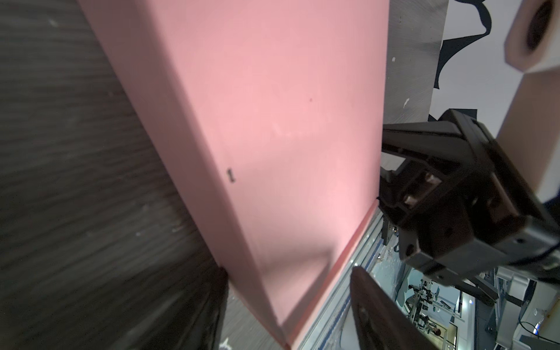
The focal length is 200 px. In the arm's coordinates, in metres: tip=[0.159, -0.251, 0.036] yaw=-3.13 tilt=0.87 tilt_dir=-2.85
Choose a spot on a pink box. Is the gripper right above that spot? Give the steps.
Pink box: pixel (253, 83)
Spot straight below the gripper: (285, 280)
Error right in the image ≈ -0.025 m
Error up in the image ≈ 0.079 m
Image right, in the arm's axes = (cos(yaw), sin(yaw)) = (cos(-3.13), sin(-3.13)) = (-1.000, -0.012)
Image up, in the arm's axes = (-sin(yaw), cos(yaw)) = (0.012, -1.000)
Move = error right · image right + error up · image up = -0.025 · (-1.000, -0.012) + 0.079 · (0.012, -1.000) = (0.026, -0.079) m
New position = tip + move = (0.159, -0.251) + (0.026, -0.079) = (0.185, -0.330) m
Length of the move = √(0.026² + (-0.079)²) = 0.083 m
Lined up (within 0.02 m)? 0.083 ≥ 0.02, so no
